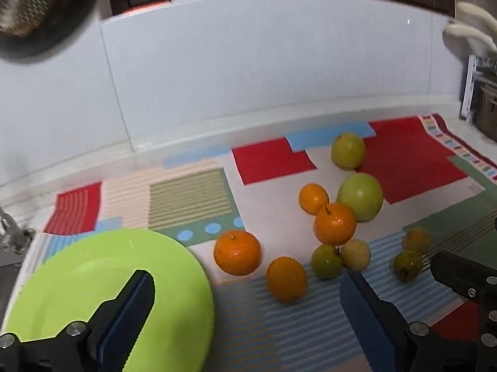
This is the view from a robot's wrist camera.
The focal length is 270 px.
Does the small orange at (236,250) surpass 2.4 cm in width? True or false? true
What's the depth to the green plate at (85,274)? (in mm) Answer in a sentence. The camera is separated from the green plate at (85,274) by 243 mm.
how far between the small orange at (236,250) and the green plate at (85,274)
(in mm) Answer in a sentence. Between the small orange at (236,250) and the green plate at (85,274), the distance is 165 mm.
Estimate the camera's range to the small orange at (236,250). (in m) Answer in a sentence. Looking through the camera, the small orange at (236,250) is about 0.227 m away.
